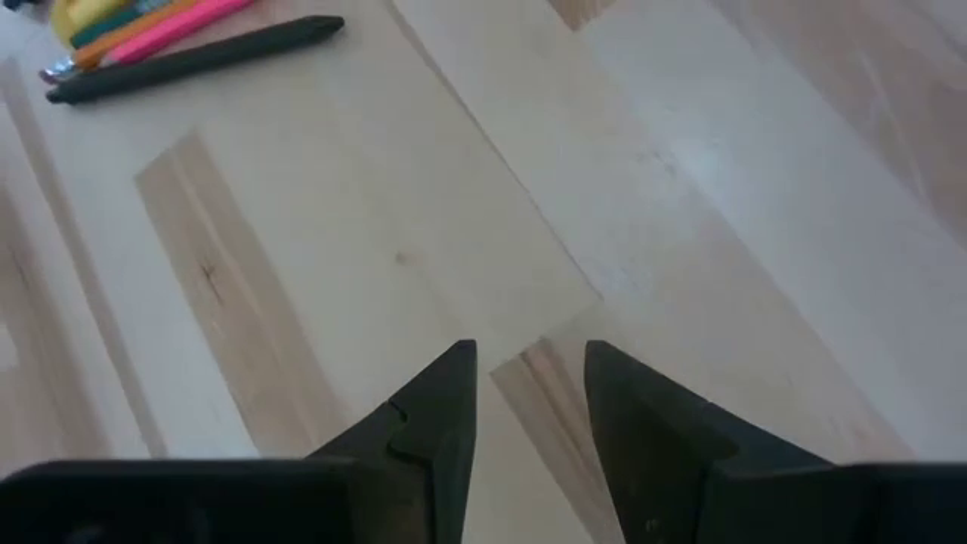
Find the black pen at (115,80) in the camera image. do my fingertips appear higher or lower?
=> Lower.
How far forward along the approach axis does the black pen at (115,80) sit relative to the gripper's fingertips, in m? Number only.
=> 0.129
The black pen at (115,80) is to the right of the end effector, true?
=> Nope.
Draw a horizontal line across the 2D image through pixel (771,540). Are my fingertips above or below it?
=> Above.
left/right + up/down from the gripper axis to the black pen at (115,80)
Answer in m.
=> left 0.170, then up 0.061
